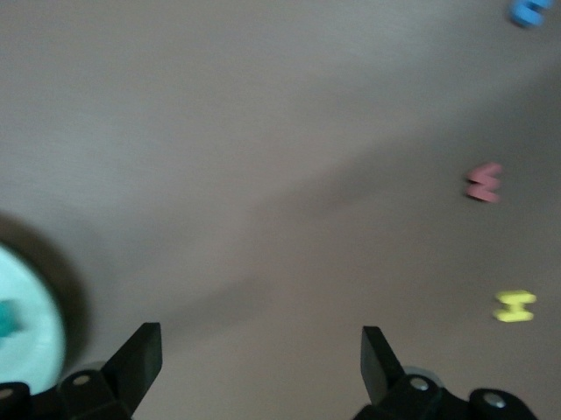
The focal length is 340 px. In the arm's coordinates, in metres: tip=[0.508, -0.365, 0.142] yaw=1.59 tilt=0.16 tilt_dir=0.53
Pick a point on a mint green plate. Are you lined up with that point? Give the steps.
Mint green plate: pixel (31, 325)
Going straight down, the gripper lands at: (258, 245)
Offset right in the image ≈ -0.203 m
Offset up in the image ≈ -0.061 m
Image right, in the arm's axes = (cos(yaw), sin(yaw)) = (cos(1.59), sin(1.59)) = (-0.019, 1.000)
Image up, in the arm's axes = (-sin(yaw), cos(yaw)) = (-1.000, -0.019)
Move = offset right × image right + offset up × image up = -0.203 × (-0.019, 1.000) + (-0.061) × (-1.000, -0.019) = (0.065, -0.202) m
Target = tip + move = (0.508, -0.365) + (0.065, -0.202) = (0.573, -0.567) m
Length of the move = √(0.065² + (-0.202)²) = 0.212 m
Lined up (within 0.02 m)? 0.212 ≥ 0.02, so no
